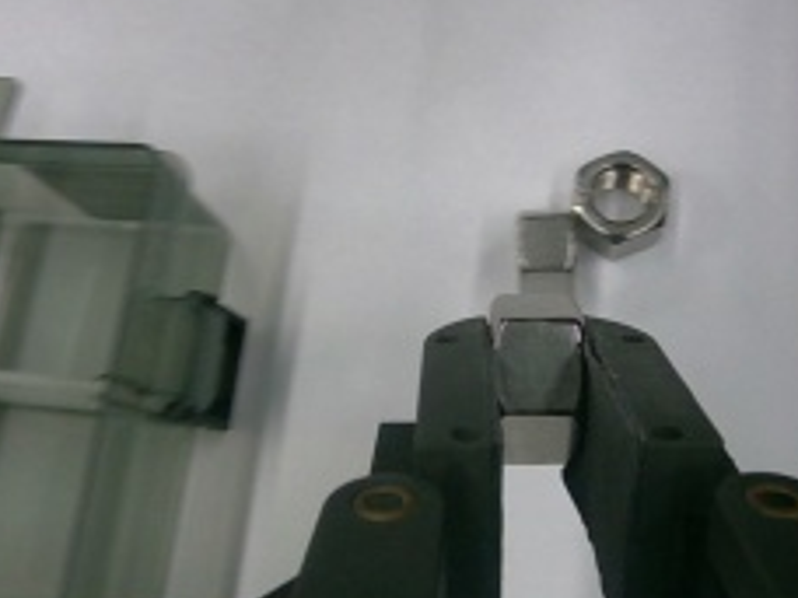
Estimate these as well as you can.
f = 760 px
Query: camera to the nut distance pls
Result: About 17.7 centimetres
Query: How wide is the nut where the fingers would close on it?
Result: About 2.0 centimetres
